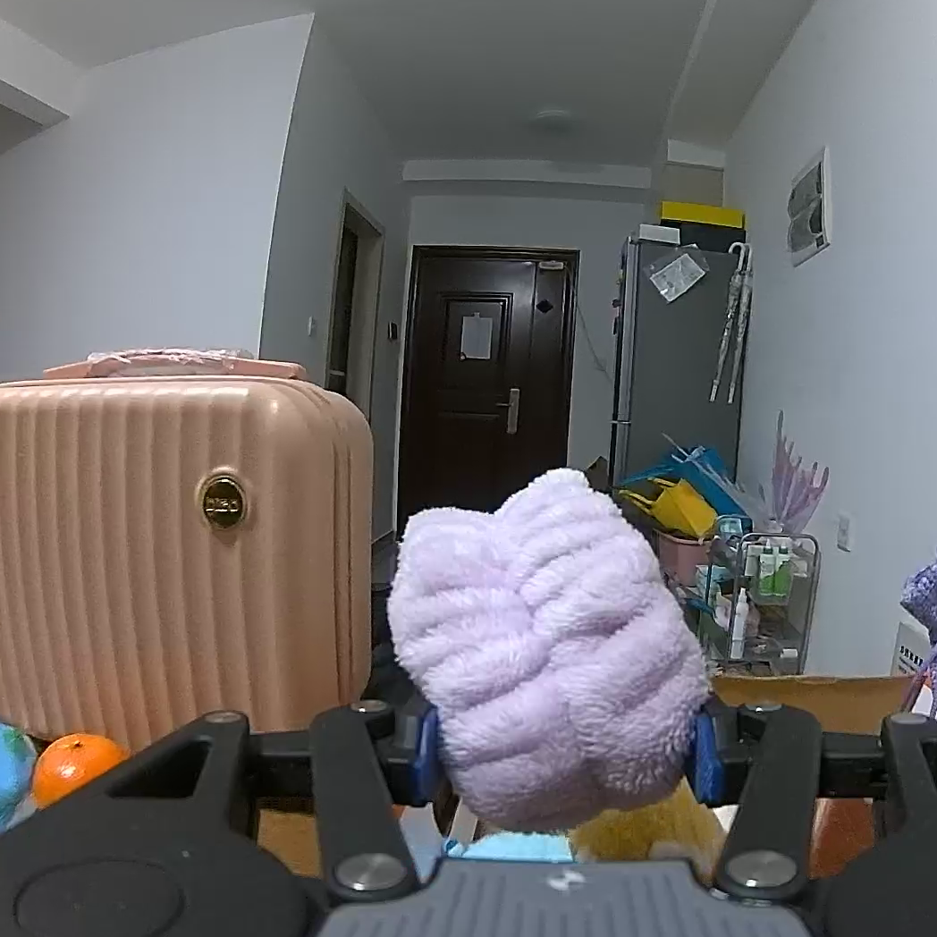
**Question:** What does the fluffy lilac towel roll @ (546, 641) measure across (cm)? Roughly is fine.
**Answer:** about 5 centimeters

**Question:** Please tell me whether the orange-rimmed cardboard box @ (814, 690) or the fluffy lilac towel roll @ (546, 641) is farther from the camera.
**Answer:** the orange-rimmed cardboard box

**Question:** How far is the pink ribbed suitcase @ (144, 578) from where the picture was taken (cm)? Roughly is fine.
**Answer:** about 30 centimeters

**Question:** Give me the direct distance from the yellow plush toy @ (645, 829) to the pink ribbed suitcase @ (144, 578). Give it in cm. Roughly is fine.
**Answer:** about 27 centimeters

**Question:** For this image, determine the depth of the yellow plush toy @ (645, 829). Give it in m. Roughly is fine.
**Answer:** about 0.21 meters

